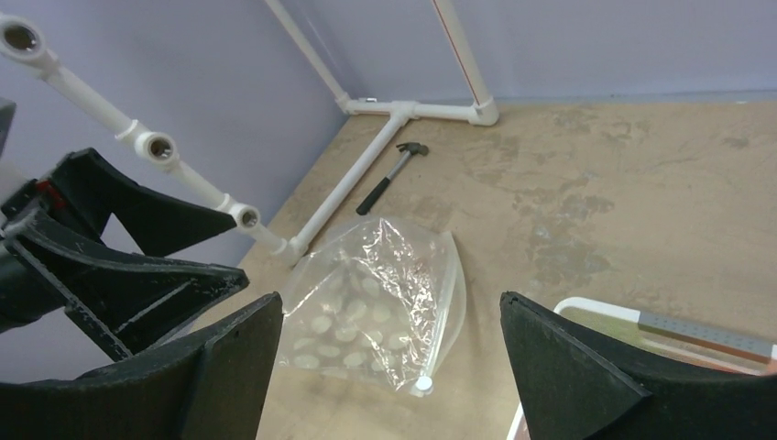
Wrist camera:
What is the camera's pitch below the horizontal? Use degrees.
42

